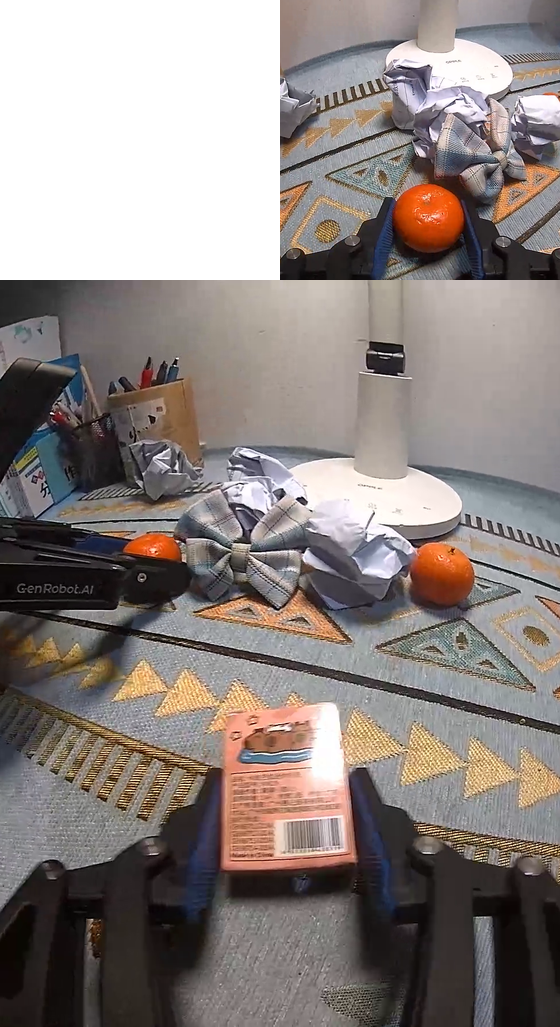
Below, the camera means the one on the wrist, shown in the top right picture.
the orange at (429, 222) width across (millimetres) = 39
